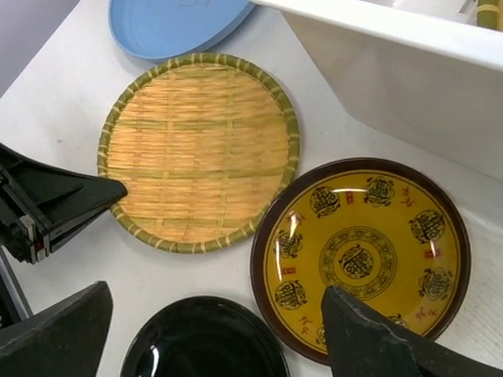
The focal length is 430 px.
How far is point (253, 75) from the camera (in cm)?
38.2
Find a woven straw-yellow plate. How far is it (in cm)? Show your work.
Position in the image: (201, 135)
Opposite edges: (133, 235), (257, 67)
Size in the image = √((257 − 133)² + (235 − 67)²) = 209 px
Physical size ≈ 18.8 cm
Depth = focal length × physical size ÷ size in the image = 430 × 18.8 ÷ 209 = 38.7 cm
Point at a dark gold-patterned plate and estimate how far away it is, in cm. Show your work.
Position in the image: (365, 225)
Opposite edges: (252, 281), (465, 230)
Size in the image = √((465 − 252)² + (281 − 230)²) = 219 px
Physical size ≈ 14.9 cm
Depth = focal length × physical size ÷ size in the image = 430 × 14.9 ÷ 219 = 29.3 cm
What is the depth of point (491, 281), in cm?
27.0
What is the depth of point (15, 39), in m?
0.58
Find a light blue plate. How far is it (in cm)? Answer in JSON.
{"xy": [162, 19], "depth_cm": 45.8}
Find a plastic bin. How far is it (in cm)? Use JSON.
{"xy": [488, 99], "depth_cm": 17.7}
